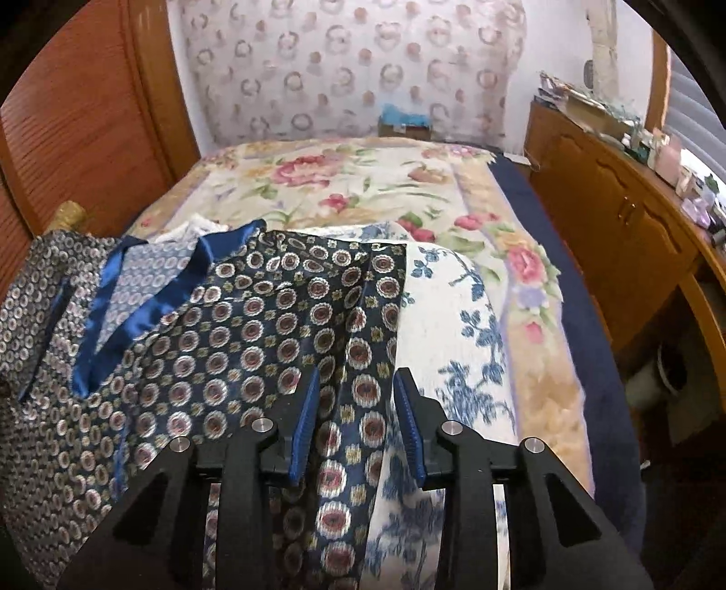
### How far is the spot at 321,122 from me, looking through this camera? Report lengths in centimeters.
159.9 centimeters

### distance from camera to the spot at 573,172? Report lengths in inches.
39.1 inches

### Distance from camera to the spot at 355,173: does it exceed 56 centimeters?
yep

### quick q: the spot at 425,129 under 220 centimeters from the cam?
yep

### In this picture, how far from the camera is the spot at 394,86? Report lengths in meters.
1.368 meters

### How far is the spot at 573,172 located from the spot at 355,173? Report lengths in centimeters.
113.5 centimeters

